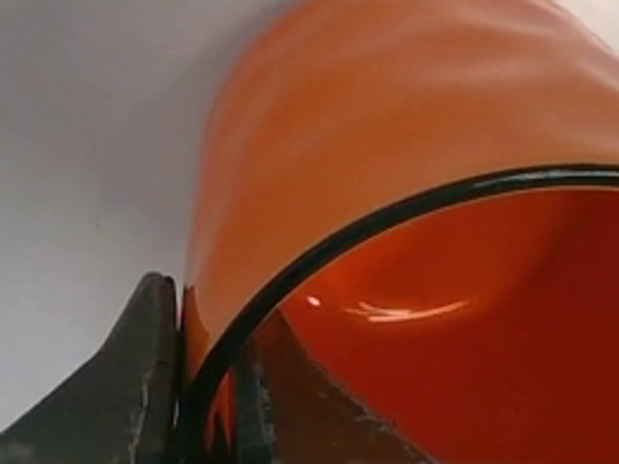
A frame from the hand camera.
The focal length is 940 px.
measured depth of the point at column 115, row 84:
182mm
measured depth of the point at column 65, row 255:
202mm
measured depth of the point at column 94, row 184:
194mm
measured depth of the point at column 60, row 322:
211mm
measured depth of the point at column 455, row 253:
192mm
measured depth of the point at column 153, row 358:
105mm
